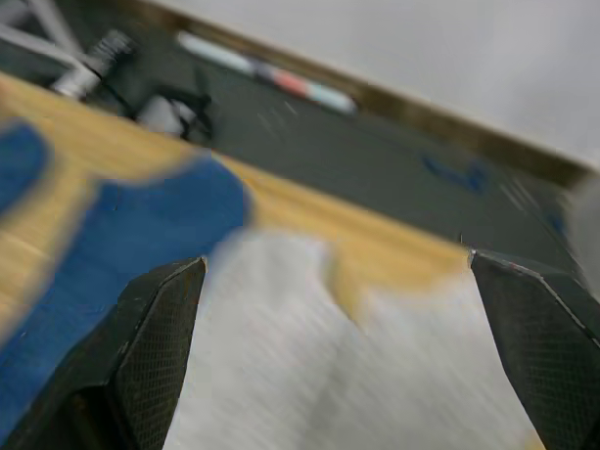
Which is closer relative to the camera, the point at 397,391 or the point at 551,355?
the point at 551,355

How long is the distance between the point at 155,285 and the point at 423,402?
0.427 feet

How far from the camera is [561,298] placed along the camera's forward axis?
0.226ft

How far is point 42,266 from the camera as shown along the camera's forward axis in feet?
0.681

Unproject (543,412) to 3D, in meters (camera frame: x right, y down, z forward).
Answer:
(0.047, 0.036, 0.072)

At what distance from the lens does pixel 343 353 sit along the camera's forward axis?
177mm

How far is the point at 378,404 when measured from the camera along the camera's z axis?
16.3 cm

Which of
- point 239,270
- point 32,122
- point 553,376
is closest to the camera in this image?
point 553,376

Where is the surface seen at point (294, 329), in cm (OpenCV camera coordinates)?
(-0.3, 5.0, 18.3)

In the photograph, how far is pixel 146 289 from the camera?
0.077 meters

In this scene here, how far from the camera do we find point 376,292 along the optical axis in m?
0.186

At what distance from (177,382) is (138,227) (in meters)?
0.148

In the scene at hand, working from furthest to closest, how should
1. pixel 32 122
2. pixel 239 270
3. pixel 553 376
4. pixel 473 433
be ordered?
pixel 32 122 > pixel 239 270 > pixel 473 433 > pixel 553 376

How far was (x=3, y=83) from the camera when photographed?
10.85 inches

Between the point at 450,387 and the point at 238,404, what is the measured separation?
3.61 inches

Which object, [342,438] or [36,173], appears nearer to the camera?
[342,438]

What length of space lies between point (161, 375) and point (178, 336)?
0.011 meters

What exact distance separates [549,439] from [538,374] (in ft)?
0.038

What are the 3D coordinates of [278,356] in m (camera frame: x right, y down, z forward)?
(-0.010, 0.060, 0.176)

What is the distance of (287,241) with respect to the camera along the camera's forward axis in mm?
203

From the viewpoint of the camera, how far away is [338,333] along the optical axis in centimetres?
18.2

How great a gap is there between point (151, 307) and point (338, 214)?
15.0cm

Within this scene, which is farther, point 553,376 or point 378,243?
point 378,243
